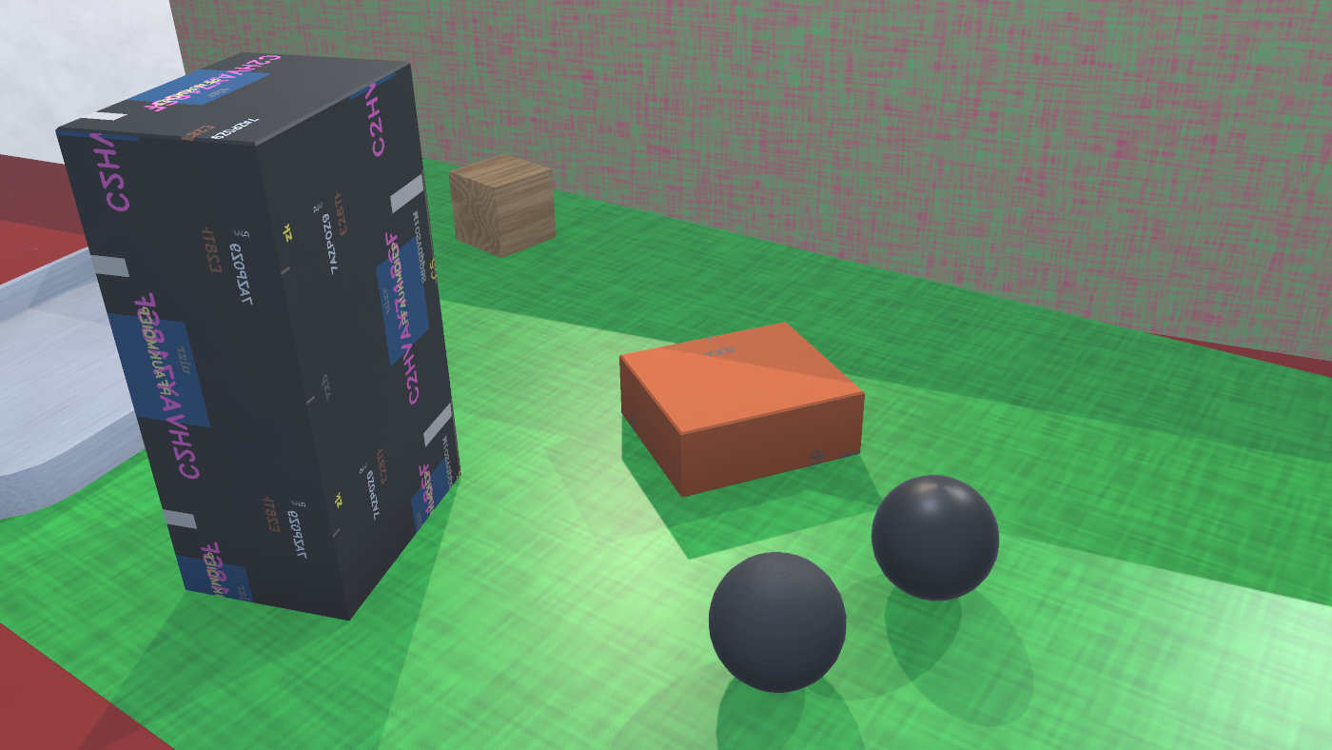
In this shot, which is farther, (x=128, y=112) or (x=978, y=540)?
(x=978, y=540)

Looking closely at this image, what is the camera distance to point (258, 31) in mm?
1113

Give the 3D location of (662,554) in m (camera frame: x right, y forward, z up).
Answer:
(-0.001, 0.419, -0.066)

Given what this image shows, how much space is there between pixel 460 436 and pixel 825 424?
0.157 meters

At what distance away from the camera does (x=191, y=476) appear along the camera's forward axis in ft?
1.231

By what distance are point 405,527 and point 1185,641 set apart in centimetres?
27.3

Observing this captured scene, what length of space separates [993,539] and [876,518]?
39mm

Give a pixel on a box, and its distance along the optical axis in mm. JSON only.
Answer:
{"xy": [739, 407], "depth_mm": 450}

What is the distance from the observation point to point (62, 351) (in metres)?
0.560

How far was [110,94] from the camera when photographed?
100.44 inches

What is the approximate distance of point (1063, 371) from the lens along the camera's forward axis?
534 millimetres

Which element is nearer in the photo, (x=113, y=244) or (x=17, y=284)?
(x=113, y=244)

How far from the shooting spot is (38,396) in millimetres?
522

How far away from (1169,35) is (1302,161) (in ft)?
0.424

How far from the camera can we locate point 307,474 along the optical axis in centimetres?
36.0

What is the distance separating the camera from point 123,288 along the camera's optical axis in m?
0.344

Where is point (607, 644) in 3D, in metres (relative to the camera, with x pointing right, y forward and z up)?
(-0.019, 0.377, -0.090)

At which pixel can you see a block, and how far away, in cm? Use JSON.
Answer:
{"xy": [502, 205], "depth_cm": 64.9}

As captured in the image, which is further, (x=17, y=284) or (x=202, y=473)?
(x=17, y=284)
